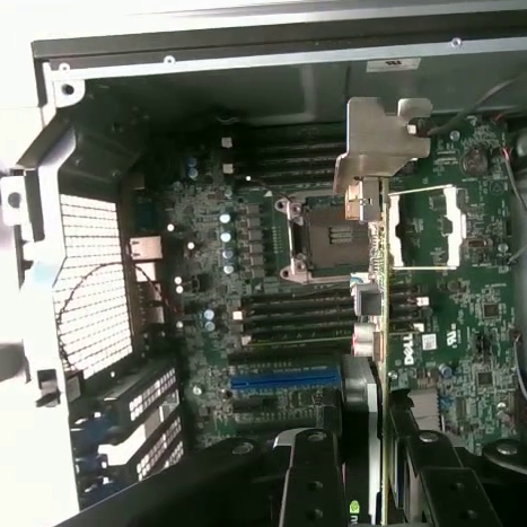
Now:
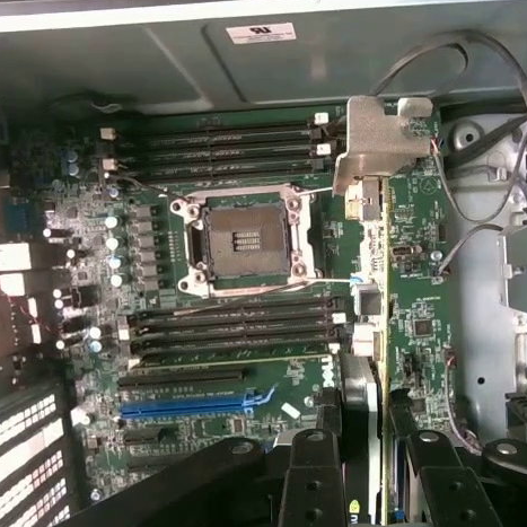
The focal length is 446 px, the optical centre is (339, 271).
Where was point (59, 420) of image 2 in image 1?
[176, 390]
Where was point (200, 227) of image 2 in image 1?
[301, 223]
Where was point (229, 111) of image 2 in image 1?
[327, 122]
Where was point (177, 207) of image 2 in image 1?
[281, 205]
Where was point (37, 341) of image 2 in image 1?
[161, 321]
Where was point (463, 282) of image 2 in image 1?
[526, 271]
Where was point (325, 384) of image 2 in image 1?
[406, 359]
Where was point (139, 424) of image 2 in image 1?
[243, 395]
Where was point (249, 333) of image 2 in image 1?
[342, 315]
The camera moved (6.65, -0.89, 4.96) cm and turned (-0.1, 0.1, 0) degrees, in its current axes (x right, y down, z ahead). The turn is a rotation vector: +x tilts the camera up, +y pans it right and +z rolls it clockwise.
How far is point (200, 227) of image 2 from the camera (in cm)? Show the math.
Match in image 1: (301, 223)
Lens distortion: small
With the camera's turn undone = (301, 223) rotated by (0.1, -0.1, 0) degrees = (300, 222)
Parallax in x = 300 - 200 = 100 px
Pixels from centre = 300 - 339 = -39 px
Depth = (focal length * move right - pixels from centre * move ahead) / parallax = (446 * 6.65 - (-39) * 4.96) / 100 = (2965.9 - (-193.44)) / 100 = 3159.34 / 100 = 31.6 cm
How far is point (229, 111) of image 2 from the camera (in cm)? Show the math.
Match in image 1: (327, 122)
Lens distortion: small
With the camera's turn undone = (327, 122) rotated by (0.1, -0.1, 0) degrees = (326, 121)
Parallax in x = 326 - 229 = 97 px
Pixels from centre = 326 - 339 = -13 px
Depth = (focal length * move right - pixels from centre * move ahead) / parallax = (446 * 6.65 - (-13) * 4.96) / 97 = (2965.9 - (-64.48)) / 97 = 3030.38 / 97 = 31.2 cm
